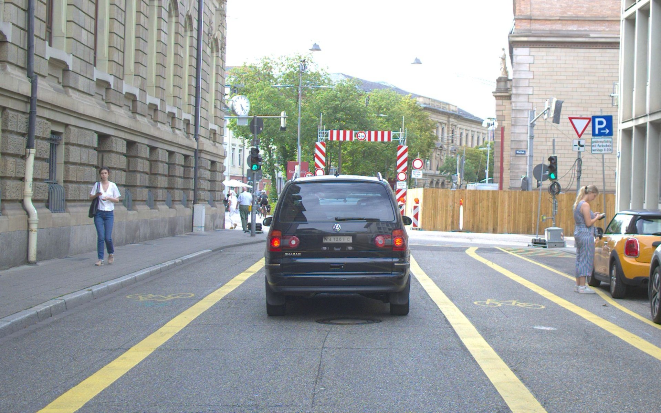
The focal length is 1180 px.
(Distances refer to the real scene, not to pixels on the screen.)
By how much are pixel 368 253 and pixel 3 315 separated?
4287 millimetres

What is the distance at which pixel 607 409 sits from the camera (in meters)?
8.71

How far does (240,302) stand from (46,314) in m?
3.47

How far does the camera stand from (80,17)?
24.5m

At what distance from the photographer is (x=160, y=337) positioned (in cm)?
1266

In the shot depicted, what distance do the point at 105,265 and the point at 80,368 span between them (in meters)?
11.6

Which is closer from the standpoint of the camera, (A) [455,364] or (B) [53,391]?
(B) [53,391]

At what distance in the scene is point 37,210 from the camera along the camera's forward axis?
2089cm

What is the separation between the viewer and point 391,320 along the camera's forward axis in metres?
14.3

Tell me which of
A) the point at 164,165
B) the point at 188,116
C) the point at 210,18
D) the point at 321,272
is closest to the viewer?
the point at 321,272

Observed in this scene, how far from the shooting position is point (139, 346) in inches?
471

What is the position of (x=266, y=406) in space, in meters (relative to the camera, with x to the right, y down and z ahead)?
(-0.45, 1.48, 8.57)

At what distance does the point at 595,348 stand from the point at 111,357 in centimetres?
502

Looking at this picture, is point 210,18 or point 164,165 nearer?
point 164,165

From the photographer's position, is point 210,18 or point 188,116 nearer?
point 188,116

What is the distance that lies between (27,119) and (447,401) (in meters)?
13.4

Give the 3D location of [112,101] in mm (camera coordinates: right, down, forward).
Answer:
(-5120, -2373, 27931)

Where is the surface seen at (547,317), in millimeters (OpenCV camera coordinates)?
(2847, 1490, 15324)

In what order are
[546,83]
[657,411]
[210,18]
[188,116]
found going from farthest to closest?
[546,83] → [210,18] → [188,116] → [657,411]

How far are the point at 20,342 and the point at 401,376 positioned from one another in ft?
14.9

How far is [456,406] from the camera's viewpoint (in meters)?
8.69

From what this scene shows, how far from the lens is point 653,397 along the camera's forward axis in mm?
9414

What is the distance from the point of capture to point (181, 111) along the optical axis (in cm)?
3676
